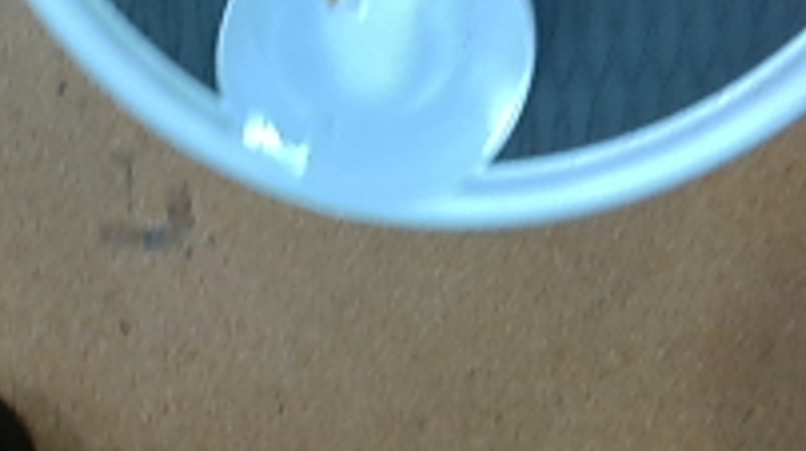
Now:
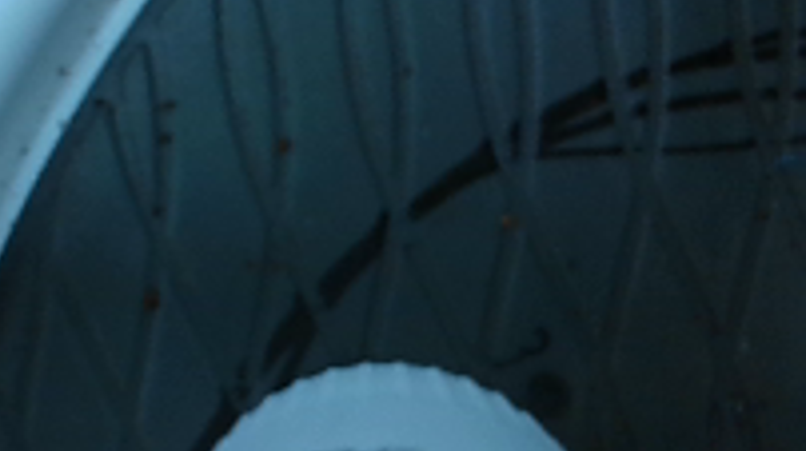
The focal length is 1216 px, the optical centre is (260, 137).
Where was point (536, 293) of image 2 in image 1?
out of view
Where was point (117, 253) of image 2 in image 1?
out of view
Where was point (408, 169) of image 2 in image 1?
out of view
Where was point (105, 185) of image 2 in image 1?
out of view
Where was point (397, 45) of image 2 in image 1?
out of view
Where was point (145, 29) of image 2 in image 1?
out of view
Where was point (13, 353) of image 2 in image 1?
out of view
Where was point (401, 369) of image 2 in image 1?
out of view
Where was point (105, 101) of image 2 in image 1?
out of view
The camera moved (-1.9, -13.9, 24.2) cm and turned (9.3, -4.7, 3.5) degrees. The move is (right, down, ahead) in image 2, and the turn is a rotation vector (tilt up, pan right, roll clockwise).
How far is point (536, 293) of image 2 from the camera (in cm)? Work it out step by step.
Same point in image 1: out of view, so can't triangulate
Depth ≈ 10.0 cm
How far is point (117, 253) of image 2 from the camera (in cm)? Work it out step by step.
Same point in image 1: out of view, so can't triangulate
Depth ≈ 10.3 cm
